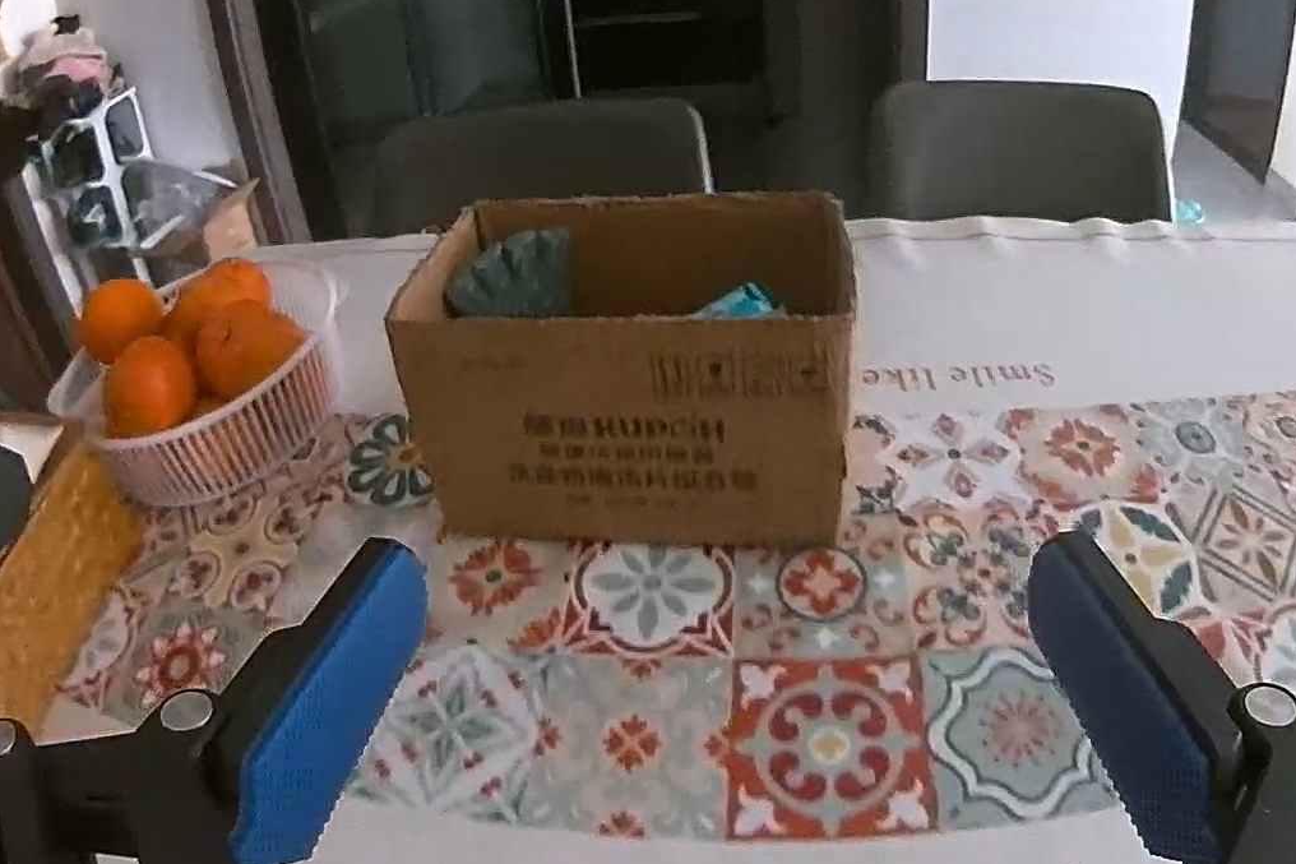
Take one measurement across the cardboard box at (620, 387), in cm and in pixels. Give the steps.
Physical size ≈ 20.4 cm
Edges: (620, 199), (620, 537)
Apparent size = 537 − 199 = 338 px
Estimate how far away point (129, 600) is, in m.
0.39
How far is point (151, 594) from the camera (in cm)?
39.6
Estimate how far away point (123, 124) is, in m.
1.48
